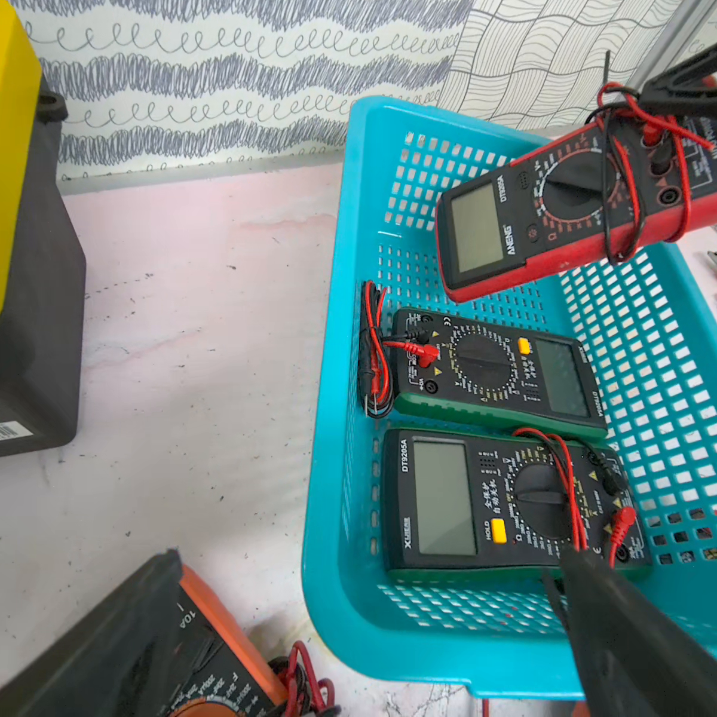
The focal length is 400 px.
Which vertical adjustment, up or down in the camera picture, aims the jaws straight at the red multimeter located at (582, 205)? up
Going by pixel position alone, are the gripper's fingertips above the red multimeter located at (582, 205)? no
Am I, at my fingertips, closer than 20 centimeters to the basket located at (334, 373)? yes
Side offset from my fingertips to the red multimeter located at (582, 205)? right: 13.6 centimeters
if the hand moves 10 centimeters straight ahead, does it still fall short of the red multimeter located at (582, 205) yes
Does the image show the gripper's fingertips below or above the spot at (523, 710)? above
